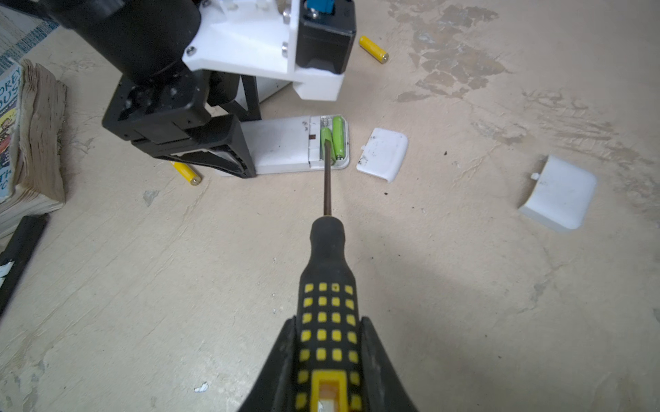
**dist the white cover near x=383, y=153 to the yellow battery near x=186, y=172?
(A) 18.8cm (B) 12.5cm**
A

**What's the white cover's width?
(A) 3.7cm (B) 12.5cm (C) 6.8cm (D) 2.0cm**
A

**Of the beige counter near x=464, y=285 and the white cover, which lies nearer to the camera?
(A) the beige counter (B) the white cover**
A

**What's the depth to the yellow battery?
(A) 37.2cm (B) 22.3cm**
B

